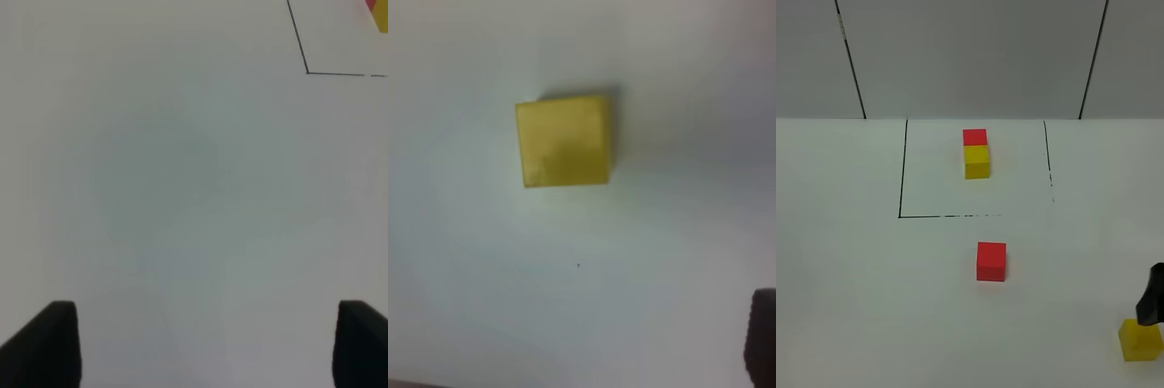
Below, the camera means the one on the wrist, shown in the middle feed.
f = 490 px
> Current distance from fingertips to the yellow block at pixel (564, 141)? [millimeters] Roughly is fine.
132 millimetres
